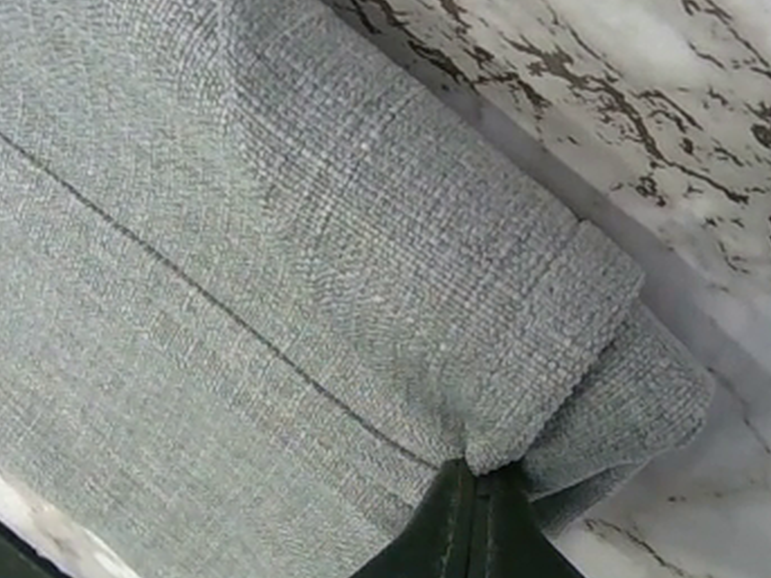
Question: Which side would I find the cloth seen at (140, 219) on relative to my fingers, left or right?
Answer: I'd say left.

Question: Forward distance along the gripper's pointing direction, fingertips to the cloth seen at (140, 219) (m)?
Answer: 0.034 m ahead.

